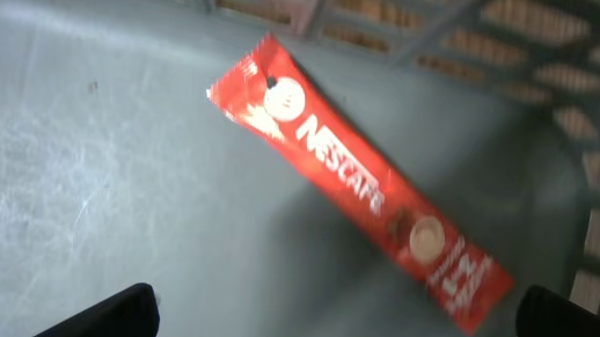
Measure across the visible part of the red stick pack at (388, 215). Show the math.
Actual span ≈ 15.3 cm
Edge pixels: (238, 65), (486, 313)
Span in pixels = √((486 - 238)² + (313 - 65)²) = 351 px
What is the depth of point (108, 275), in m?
0.15
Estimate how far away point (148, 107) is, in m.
0.14
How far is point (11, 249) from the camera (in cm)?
14.1
